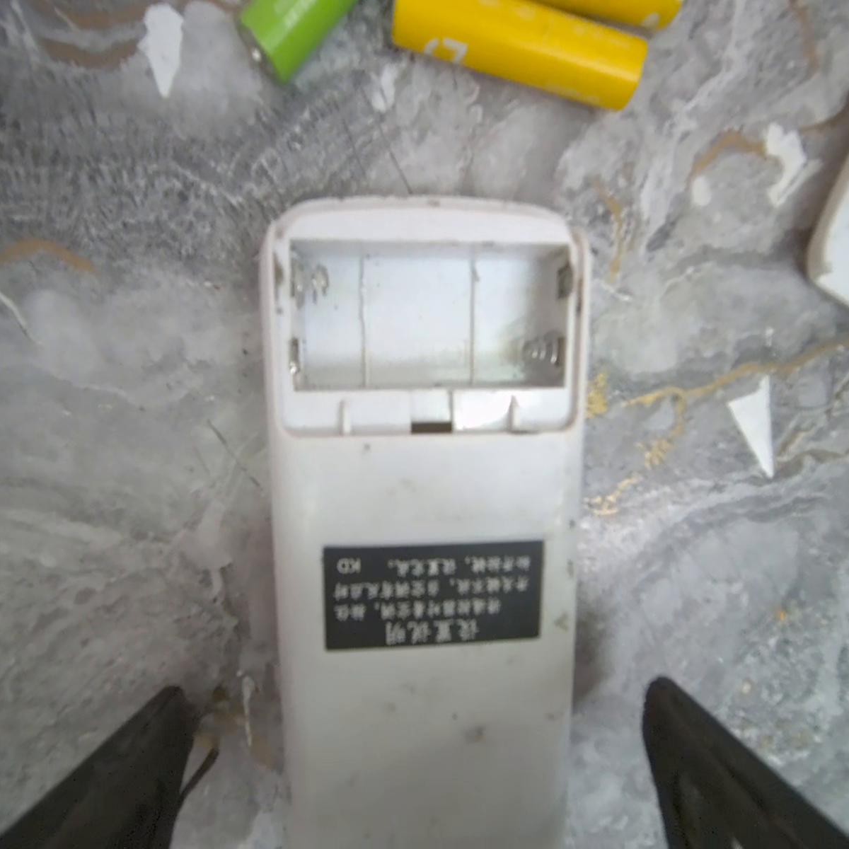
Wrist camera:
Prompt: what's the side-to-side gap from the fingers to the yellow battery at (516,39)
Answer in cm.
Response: From here, 1.8cm to the right.

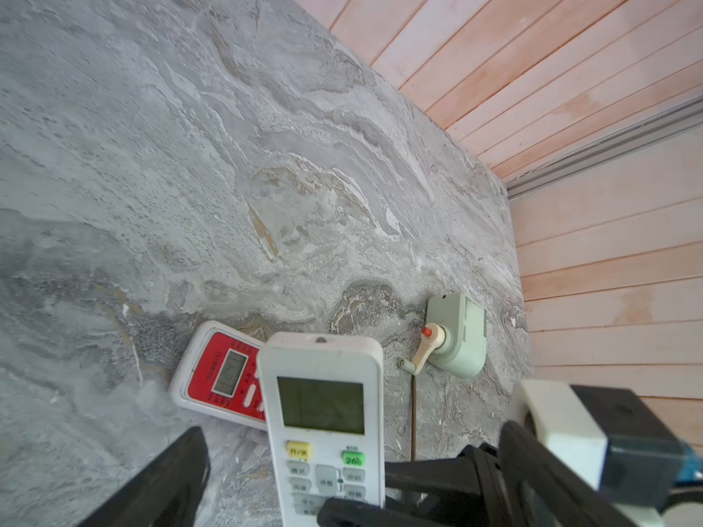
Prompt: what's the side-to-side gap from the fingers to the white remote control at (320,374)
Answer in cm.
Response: From here, 1.1cm to the left.

